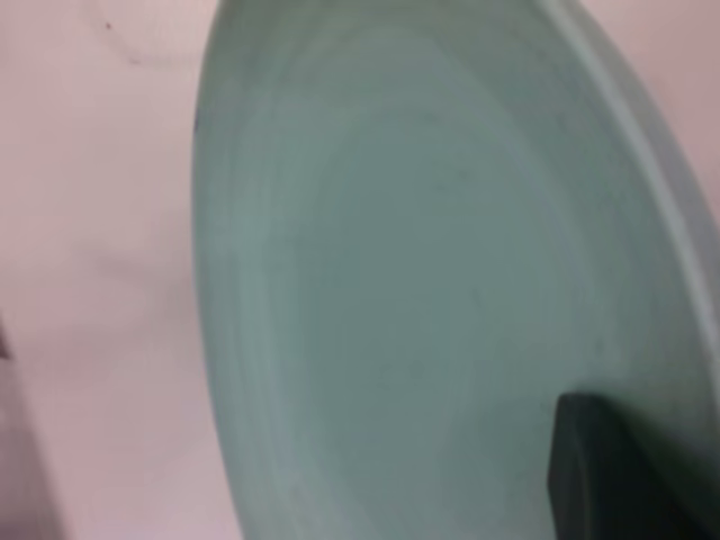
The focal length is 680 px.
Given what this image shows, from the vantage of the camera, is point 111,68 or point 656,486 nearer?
point 656,486

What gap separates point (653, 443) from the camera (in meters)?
0.117

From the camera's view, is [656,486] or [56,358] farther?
[56,358]

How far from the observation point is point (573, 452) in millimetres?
110

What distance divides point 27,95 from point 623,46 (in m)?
0.362

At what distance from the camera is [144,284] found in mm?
397

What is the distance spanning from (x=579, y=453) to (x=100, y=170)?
37.9 cm

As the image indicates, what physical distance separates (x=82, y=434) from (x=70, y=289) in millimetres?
85

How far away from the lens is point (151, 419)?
0.375 metres

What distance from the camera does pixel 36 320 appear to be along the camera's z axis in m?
0.404

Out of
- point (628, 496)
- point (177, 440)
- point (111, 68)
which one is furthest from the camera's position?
point (111, 68)

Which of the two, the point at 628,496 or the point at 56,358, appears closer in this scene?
the point at 628,496

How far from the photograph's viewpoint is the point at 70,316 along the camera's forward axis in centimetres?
40.0

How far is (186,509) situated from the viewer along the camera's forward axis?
0.359 meters

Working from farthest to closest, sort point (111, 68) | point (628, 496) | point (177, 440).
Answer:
point (111, 68)
point (177, 440)
point (628, 496)

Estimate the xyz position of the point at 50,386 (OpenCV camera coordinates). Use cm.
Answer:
(-17.2, 6.3, 39.0)

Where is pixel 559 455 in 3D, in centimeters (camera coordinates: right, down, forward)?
(3.6, 3.1, 12.1)

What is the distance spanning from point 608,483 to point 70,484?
0.345 m

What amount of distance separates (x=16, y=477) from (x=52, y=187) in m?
0.172

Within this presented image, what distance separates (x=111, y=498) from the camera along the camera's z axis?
366mm

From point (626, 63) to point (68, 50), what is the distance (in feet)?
1.115

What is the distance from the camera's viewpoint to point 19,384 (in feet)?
1.291

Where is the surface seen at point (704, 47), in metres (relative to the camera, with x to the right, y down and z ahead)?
(0.182, -0.118, 0.357)
